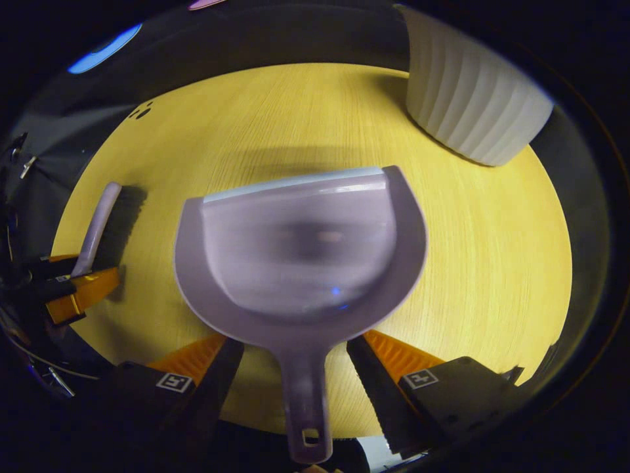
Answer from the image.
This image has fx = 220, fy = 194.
Ranking the surface at (425, 319) and the surface at (400, 140) by depth, the farther comes out as the surface at (400, 140).
Ranking the surface at (410, 132) and the surface at (457, 315) by depth, the farther comes out as the surface at (410, 132).
Ranking the surface at (447, 305) and the surface at (310, 142) by depth, the farther comes out as the surface at (310, 142).
The direct distance between the surface at (457, 315) and the surface at (425, 319) works out to 39 mm.
The direct distance between the surface at (176, 185) and the surface at (410, 132) works out to 303 mm.
